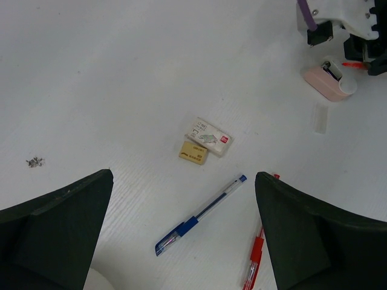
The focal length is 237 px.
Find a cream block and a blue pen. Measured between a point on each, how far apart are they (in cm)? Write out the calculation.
Cream block: at (193, 152), depth ≈ 30.7 cm
Blue pen: at (199, 214), depth ≈ 29.9 cm
Difference in the image plane ≈ 7.9 cm
Depth difference = 30.7 − 29.9 = 0.8 cm
Distance = √(difference in the image plane² + depth difference²) = √(7.9² + 0.8²) = 7.9 cm
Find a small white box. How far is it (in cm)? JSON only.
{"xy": [208, 137], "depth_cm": 30.8}
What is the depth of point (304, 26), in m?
0.234
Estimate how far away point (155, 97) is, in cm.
33.4
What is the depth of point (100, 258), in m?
0.289
